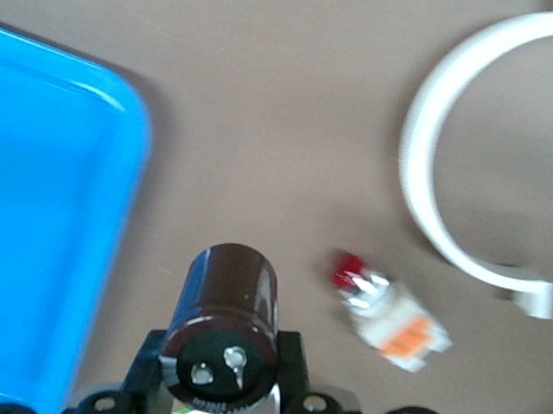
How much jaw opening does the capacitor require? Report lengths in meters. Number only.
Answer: 0.028
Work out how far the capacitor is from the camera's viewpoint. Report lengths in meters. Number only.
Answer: 0.131
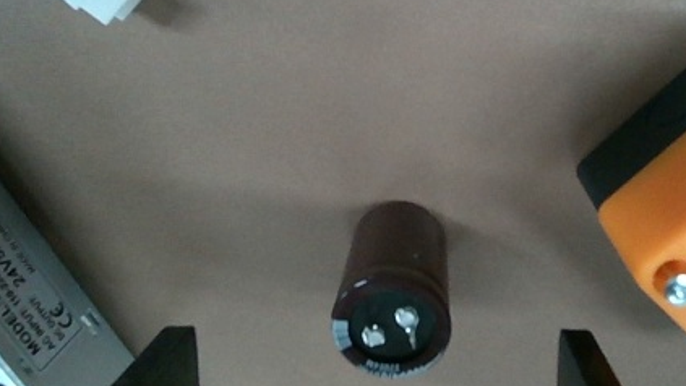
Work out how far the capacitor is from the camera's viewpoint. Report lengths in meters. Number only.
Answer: 0.151
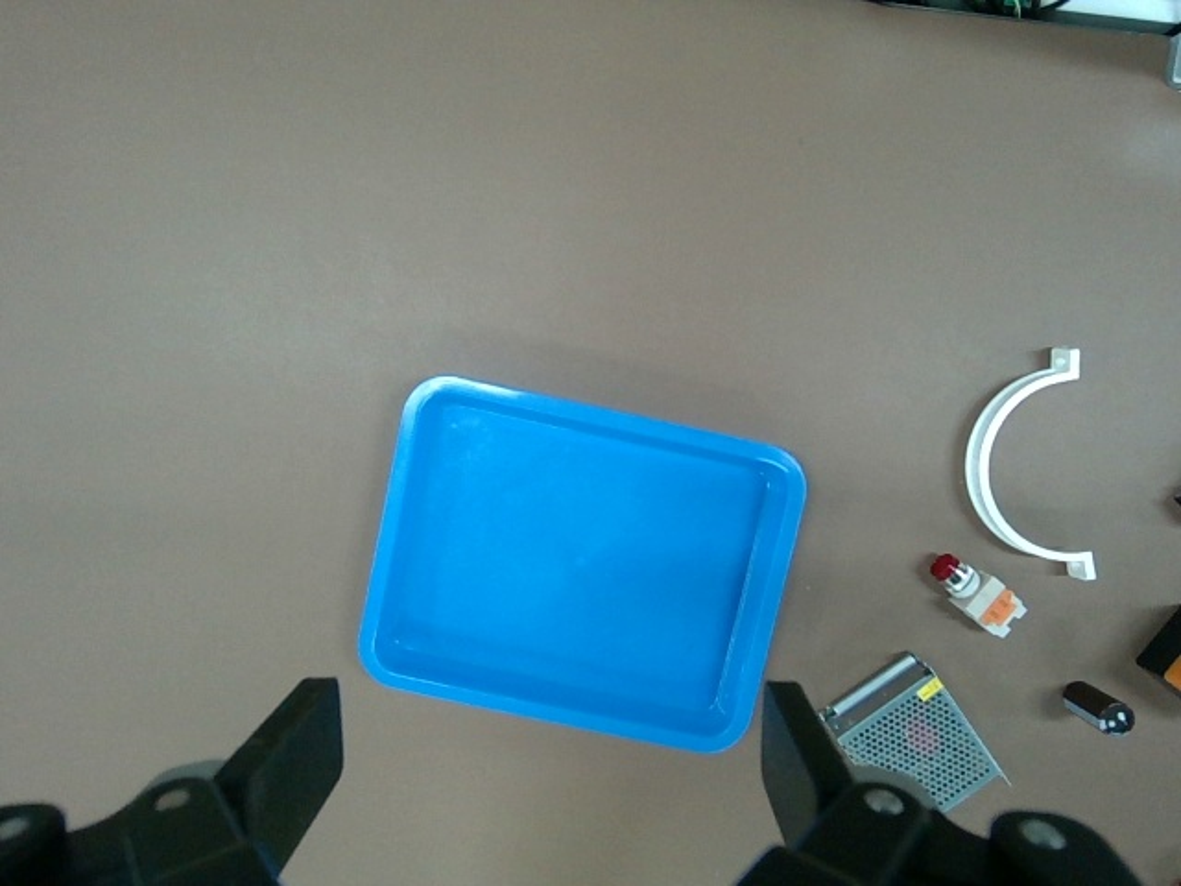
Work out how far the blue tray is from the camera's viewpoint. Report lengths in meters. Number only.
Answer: 0.577
